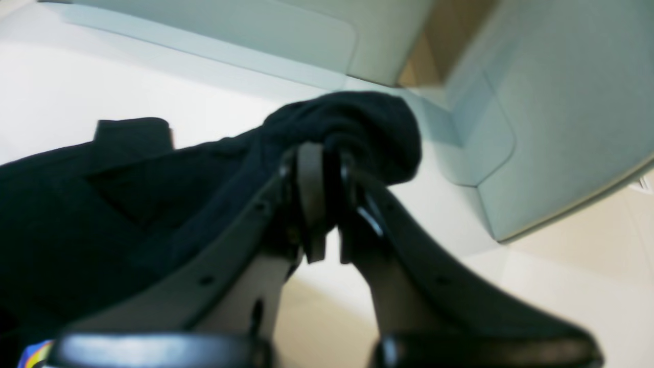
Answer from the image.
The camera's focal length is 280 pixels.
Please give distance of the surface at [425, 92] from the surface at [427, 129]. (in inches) Roughly 4.6 in.
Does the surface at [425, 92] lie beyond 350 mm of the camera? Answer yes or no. yes
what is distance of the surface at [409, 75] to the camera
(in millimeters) About 622 mm.
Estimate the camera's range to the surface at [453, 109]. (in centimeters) Close to 56.4 cm.
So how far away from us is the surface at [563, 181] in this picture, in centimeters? 32.7 cm, roughly.
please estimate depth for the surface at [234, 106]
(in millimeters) About 459 mm from the camera.
